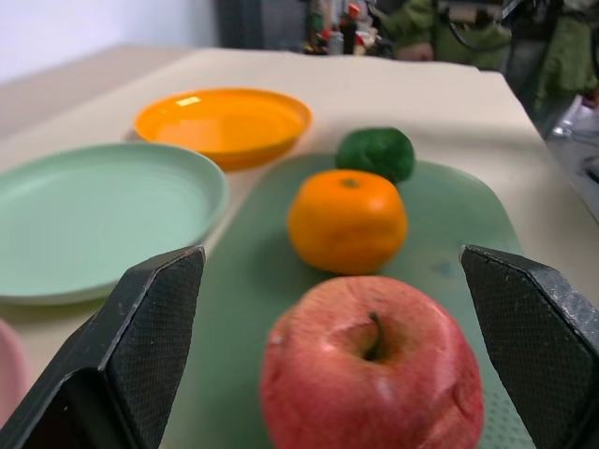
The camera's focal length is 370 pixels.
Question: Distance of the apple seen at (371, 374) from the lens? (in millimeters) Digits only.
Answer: 111

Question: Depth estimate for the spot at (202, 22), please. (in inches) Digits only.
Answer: 41.2

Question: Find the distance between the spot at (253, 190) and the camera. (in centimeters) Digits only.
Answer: 32.2

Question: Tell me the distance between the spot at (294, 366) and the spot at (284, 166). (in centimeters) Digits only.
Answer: 25.9

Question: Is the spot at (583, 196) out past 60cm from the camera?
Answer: no

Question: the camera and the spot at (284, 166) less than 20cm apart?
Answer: no

